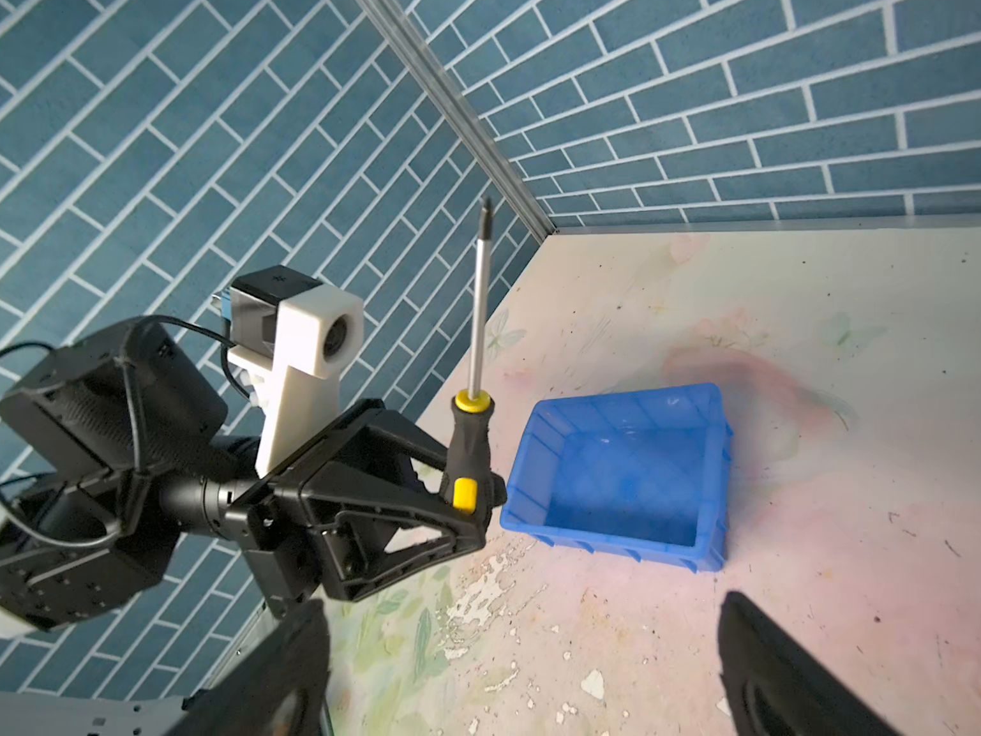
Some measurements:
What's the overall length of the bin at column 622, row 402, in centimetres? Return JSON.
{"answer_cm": 20.2}
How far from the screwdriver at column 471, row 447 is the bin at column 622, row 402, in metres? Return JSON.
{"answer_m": 0.254}
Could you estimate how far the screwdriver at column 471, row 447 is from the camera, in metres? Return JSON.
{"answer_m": 0.203}
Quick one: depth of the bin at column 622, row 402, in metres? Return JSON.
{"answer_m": 0.423}
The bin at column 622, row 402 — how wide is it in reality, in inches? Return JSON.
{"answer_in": 5.5}
